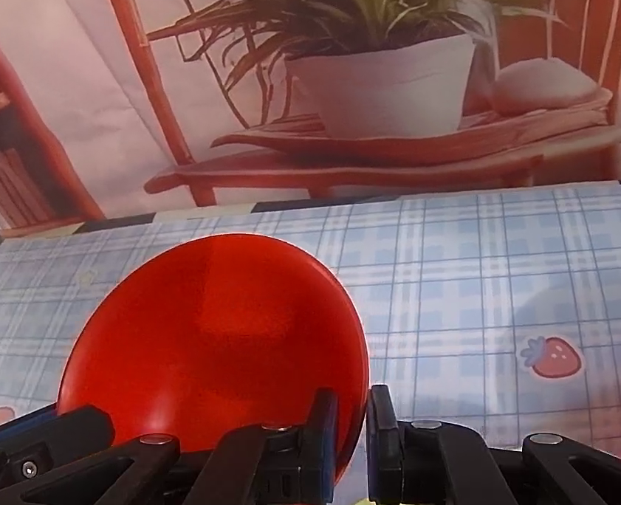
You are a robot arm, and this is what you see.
how far apart the point at (198, 38) and the point at (254, 76)
Answer in centimetres. Format: JSON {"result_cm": 5.6}
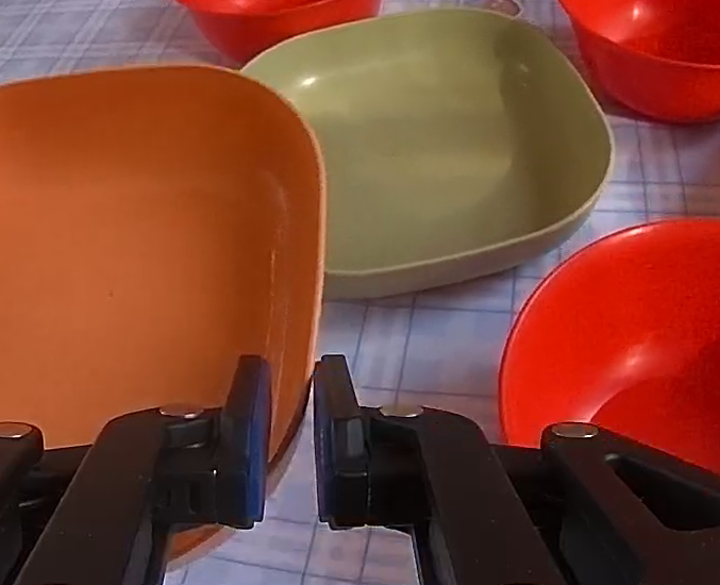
how far apart the point at (506, 391) and the point at (419, 278)
Answer in centimetres. Format: JSON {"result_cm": 7.2}
